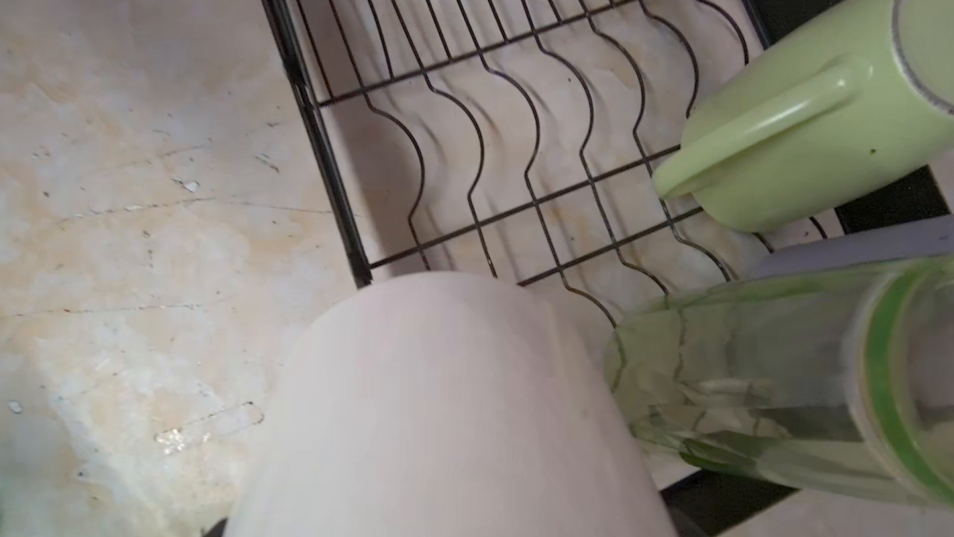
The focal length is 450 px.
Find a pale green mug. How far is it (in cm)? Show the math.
Position in the image: (836, 117)
Edges: (795, 29), (888, 184)
Apparent span = sqrt((888 - 795)^2 + (184 - 29)^2) = 181 px
True span: about 7.6 cm
Depth = focal length * true span / apparent span = 450 * 7.6 / 181 = 18.9 cm
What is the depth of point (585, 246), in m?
0.256
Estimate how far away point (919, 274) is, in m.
0.121
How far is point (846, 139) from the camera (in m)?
0.186
